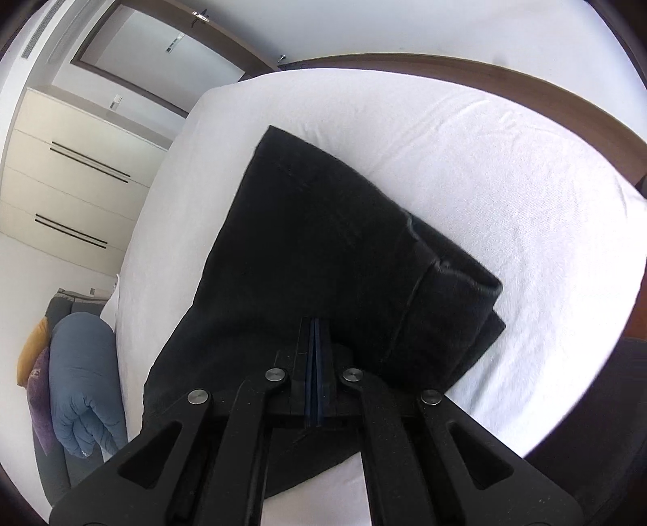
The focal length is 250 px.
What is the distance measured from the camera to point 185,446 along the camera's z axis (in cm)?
4.7

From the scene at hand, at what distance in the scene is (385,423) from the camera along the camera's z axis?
59mm

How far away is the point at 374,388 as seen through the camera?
0.247ft

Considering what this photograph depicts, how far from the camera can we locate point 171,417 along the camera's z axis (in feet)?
0.186

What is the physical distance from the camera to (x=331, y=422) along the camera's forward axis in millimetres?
67

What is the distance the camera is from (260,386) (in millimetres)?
75
